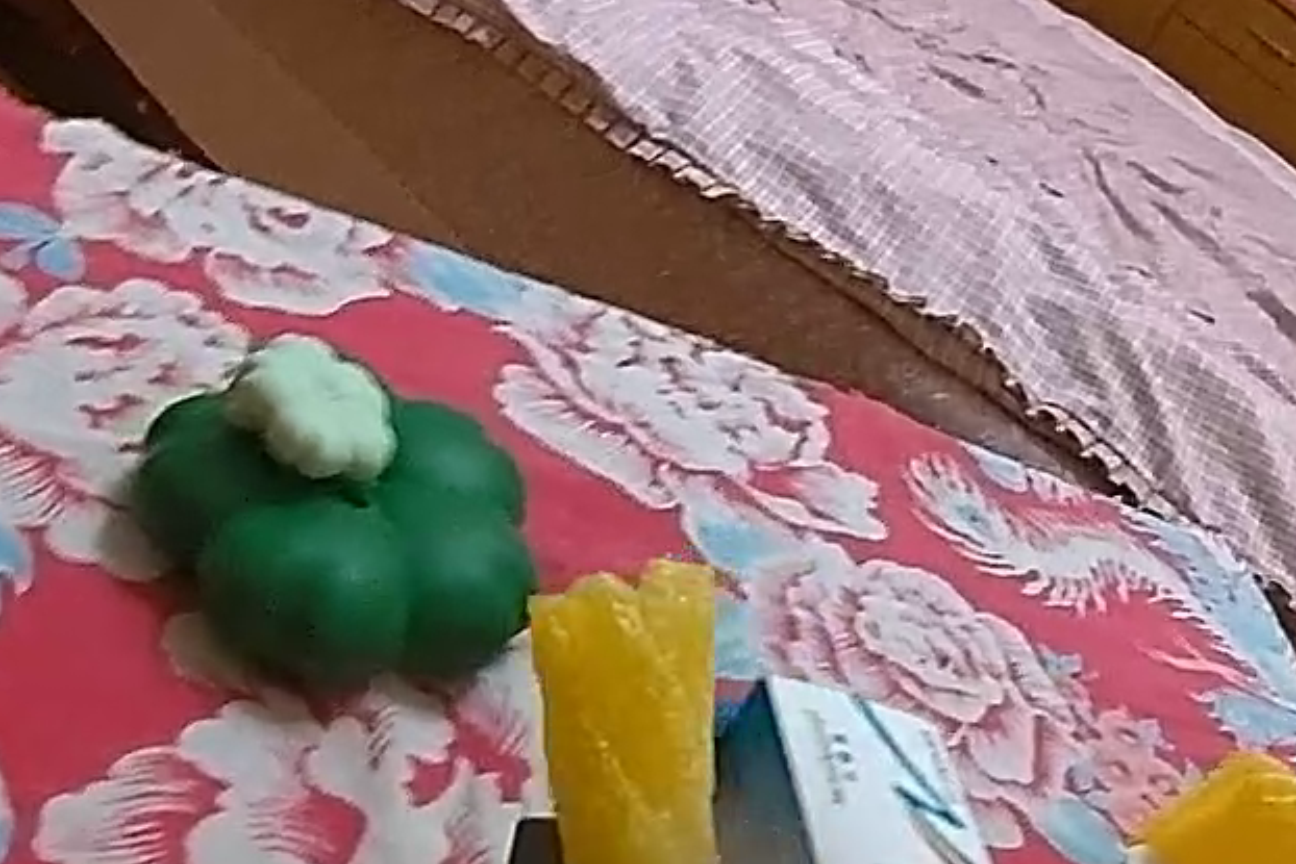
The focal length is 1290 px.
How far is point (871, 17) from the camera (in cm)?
136.8
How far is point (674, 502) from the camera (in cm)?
37.6
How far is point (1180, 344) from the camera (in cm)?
86.9
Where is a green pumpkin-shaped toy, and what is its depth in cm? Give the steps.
Pixel: (340, 521)
Endpoints: (240, 368), (455, 675)
Span in pixels = sqrt((455 - 240)**2 + (675 - 368)**2) = 375 px
Physical span ~ 8.1 cm
Depth = focal length * physical span / span in pixels = 1290 * 8.1 / 375 = 27.9 cm
